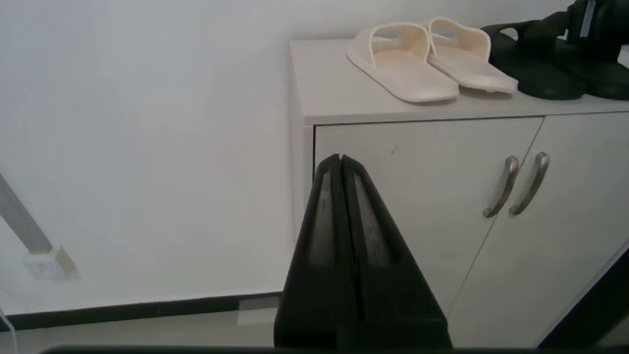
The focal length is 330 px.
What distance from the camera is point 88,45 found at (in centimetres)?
56.2

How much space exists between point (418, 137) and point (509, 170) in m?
0.15

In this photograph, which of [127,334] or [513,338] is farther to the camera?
[127,334]

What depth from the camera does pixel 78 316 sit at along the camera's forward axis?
95.5cm

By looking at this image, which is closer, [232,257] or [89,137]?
[89,137]

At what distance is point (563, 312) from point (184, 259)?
37.22 inches

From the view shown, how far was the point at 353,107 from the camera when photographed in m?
0.35

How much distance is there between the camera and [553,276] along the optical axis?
61.6 cm

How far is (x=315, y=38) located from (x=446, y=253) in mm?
451

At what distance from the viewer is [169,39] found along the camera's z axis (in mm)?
576

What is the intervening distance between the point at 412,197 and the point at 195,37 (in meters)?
0.47

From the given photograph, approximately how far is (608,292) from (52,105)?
1.20m

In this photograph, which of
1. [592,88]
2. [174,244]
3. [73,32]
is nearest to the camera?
[592,88]

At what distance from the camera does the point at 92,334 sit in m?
0.96

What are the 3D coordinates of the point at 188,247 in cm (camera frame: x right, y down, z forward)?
(-34.4, 19.0, 86.3)

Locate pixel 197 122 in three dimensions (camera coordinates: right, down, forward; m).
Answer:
(-0.246, -0.113, 0.668)

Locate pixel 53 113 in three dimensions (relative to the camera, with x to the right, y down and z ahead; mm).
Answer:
(-514, -124, 618)

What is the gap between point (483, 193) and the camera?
1.465ft

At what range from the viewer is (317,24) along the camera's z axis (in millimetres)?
599

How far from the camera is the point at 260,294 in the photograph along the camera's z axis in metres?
1.02

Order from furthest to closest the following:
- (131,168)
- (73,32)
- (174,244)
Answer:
(174,244)
(131,168)
(73,32)

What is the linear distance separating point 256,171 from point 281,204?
4.62 inches

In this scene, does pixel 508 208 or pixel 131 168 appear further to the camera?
pixel 131 168
